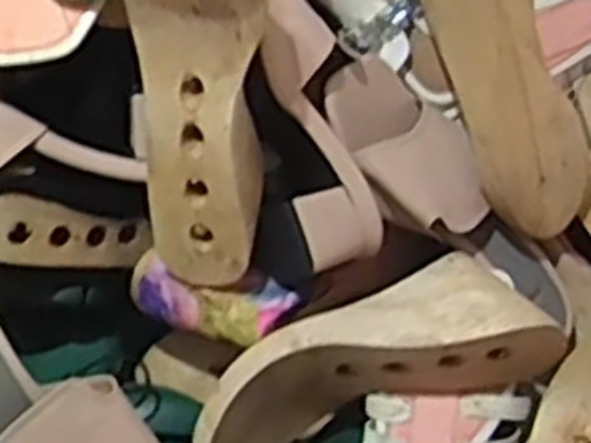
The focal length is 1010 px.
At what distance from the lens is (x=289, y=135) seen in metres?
0.64

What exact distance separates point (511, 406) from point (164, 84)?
287 mm

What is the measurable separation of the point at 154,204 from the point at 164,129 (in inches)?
1.84

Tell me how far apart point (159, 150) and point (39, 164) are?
7.7cm

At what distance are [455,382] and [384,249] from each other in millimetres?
104

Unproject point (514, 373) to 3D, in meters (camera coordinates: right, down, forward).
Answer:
(0.133, 0.092, 0.609)

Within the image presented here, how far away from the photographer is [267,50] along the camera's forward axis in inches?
23.75

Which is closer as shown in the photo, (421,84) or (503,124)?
(503,124)

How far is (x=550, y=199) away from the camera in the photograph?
65.7 cm

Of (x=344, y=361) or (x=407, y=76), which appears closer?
(x=344, y=361)

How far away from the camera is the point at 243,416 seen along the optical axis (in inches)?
24.42

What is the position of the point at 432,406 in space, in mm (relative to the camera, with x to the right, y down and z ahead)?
(84, 114, 621)

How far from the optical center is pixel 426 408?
62.2cm

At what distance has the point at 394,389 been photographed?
0.63 metres

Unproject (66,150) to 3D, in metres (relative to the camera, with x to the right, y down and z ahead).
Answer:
(-0.138, -0.043, 0.620)

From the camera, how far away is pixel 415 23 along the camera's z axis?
2.236 feet

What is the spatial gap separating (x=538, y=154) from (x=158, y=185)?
240 mm

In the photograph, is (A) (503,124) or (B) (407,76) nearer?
(A) (503,124)

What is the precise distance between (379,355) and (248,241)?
0.10 m

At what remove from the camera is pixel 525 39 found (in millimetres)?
619

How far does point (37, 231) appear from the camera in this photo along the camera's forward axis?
0.60m
